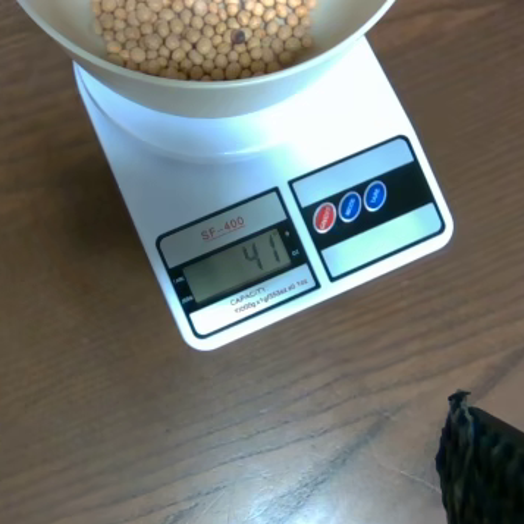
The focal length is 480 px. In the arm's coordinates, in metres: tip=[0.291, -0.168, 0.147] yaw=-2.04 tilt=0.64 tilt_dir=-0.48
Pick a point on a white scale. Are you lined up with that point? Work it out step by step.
White scale: pixel (286, 204)
Where the gripper would land if it went straight down: (210, 385)
Offset right in the picture ≈ 0.038 m
Offset up in the picture ≈ 0.092 m
Picture right, in the arm's axes = (cos(yaw), sin(yaw)) = (cos(-2.04), sin(-2.04)) = (-0.452, -0.892)
Picture up, in the arm's axes = (-sin(yaw), cos(yaw)) = (0.892, -0.452)
Move = offset right · picture right + offset up · picture up = 0.038 · (-0.452, -0.892) + 0.092 · (0.892, -0.452) = (0.065, -0.075) m
Goal = tip + move = (0.291, -0.168) + (0.065, -0.075) = (0.356, -0.243) m
Length of the move = √(0.065² + (-0.075)²) = 0.099 m
Lined up (within 0.02 m)? 0.099 ≥ 0.02, so no
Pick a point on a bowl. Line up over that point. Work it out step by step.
Bowl: pixel (217, 93)
Where the gripper would land if it went straight down: (210, 385)
Offset right in the picture ≈ 0.001 m
Offset up in the picture ≈ 0.107 m
Picture right, in the arm's axes = (cos(yaw), sin(yaw)) = (cos(-2.04), sin(-2.04)) = (-0.452, -0.892)
Picture up, in the arm's axes = (-sin(yaw), cos(yaw)) = (0.892, -0.452)
Move = offset right · picture right + offset up · picture up = 0.001 · (-0.452, -0.892) + 0.107 · (0.892, -0.452) = (0.095, -0.049) m
Goal = tip + move = (0.291, -0.168) + (0.095, -0.049) = (0.386, -0.217) m
Length of the move = √(0.095² + (-0.049)²) = 0.107 m
Already lined up (within 0.02 m)? 0.107 ≥ 0.02, so no
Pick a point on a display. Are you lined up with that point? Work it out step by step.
Display: pixel (250, 259)
Where the gripper would land if it went straight down: (210, 385)
Offset right in the picture ≈ 0.019 m
Offset up in the picture ≈ 0.064 m
Picture right, in the arm's axes = (cos(yaw), sin(yaw)) = (cos(-2.04), sin(-2.04)) = (-0.452, -0.892)
Picture up, in the arm's axes = (-sin(yaw), cos(yaw)) = (0.892, -0.452)
Move = offset right · picture right + offset up · picture up = 0.019 · (-0.452, -0.892) + 0.064 · (0.892, -0.452) = (0.049, -0.046) m
Goal = tip + move = (0.291, -0.168) + (0.049, -0.046) = (0.340, -0.214) m
Length of the move = √(0.049² + (-0.046)²) = 0.067 m
Lined up (within 0.02 m)? 0.067 ≥ 0.02, so no
